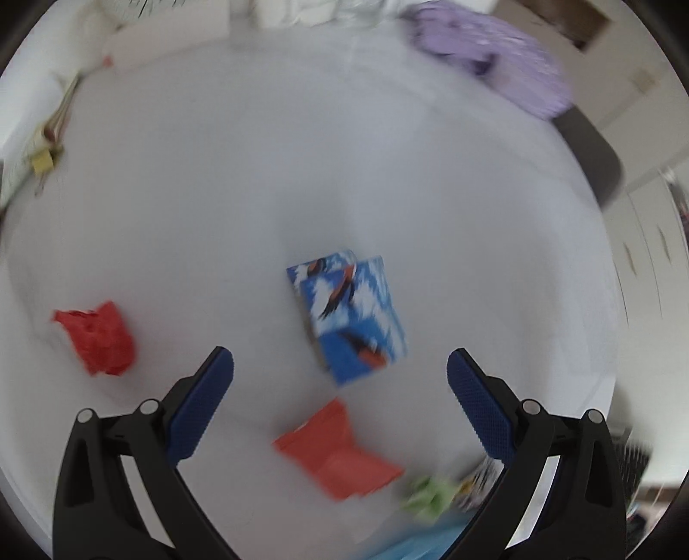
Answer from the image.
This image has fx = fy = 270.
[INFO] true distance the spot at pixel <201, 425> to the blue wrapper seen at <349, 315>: 9.1cm
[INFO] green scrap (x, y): <424, 496>
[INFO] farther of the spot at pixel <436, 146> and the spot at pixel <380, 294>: The spot at pixel <436, 146>
